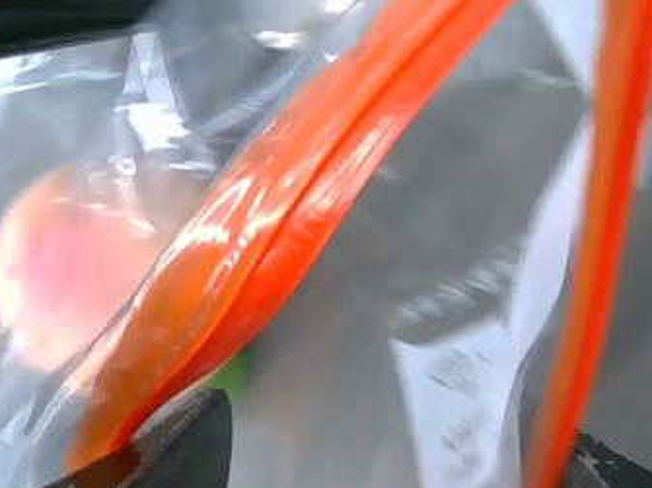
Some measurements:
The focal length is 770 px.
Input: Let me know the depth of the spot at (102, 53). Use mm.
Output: 297 mm.
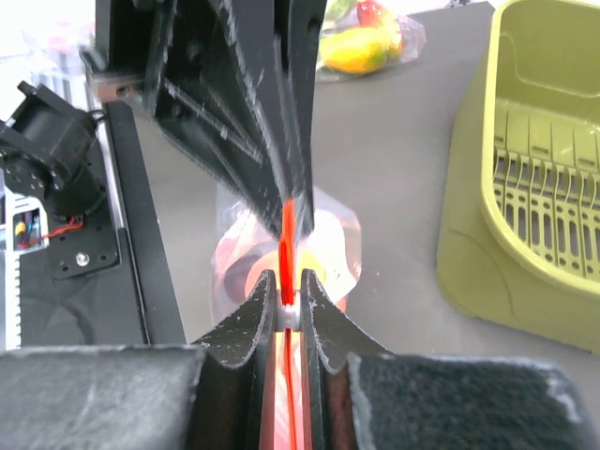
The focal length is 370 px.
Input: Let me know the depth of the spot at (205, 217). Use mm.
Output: 452 mm.
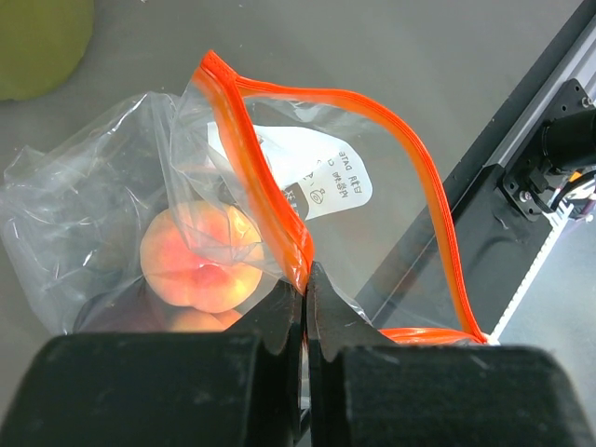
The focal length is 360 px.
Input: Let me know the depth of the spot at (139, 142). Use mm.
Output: 269 mm.
